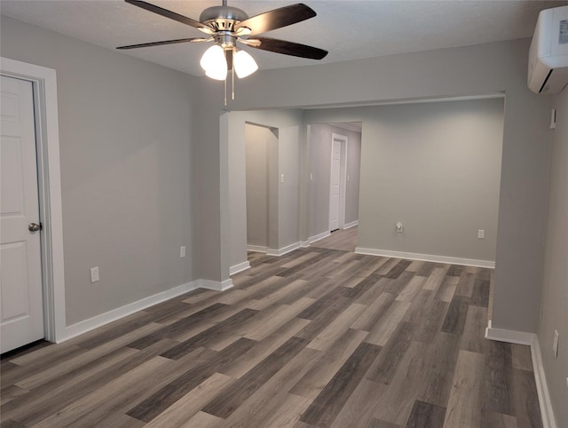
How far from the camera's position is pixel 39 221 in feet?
9.89

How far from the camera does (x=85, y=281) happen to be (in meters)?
3.32

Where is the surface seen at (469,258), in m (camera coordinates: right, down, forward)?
(2.63, 0.64, 5.64)

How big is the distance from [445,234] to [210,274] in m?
3.46

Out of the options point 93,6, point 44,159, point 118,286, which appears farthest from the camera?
point 118,286

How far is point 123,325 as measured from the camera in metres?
3.46

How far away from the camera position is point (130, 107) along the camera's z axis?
3.61 meters

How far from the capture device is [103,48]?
3311 millimetres

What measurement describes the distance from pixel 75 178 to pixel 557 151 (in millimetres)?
3505

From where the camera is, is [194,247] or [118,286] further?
[194,247]

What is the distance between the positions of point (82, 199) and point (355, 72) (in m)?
2.58

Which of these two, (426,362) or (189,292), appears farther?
(189,292)

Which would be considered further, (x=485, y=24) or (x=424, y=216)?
(x=424, y=216)

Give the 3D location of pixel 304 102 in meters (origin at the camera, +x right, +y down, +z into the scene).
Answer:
(0.20, -1.06, 3.79)

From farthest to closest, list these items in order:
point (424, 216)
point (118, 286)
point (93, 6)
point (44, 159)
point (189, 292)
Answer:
point (424, 216) > point (189, 292) > point (118, 286) > point (44, 159) > point (93, 6)

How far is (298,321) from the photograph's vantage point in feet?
11.7

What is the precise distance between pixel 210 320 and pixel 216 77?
2.25 m

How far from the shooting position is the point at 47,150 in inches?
116

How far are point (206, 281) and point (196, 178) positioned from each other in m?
1.17

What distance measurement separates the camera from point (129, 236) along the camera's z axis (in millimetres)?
3684

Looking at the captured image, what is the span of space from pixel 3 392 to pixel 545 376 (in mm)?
3292

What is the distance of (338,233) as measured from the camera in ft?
27.0

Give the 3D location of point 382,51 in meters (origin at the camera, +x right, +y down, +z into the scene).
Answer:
(0.81, -1.35, 3.30)
